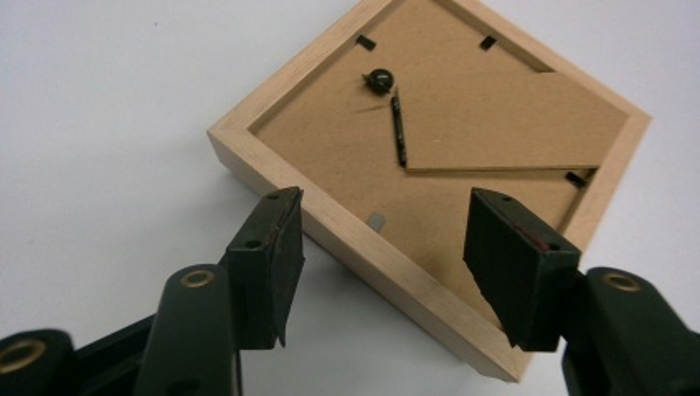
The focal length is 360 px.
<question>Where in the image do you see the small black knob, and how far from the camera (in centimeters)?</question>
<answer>column 380, row 80, 13.2 cm</answer>
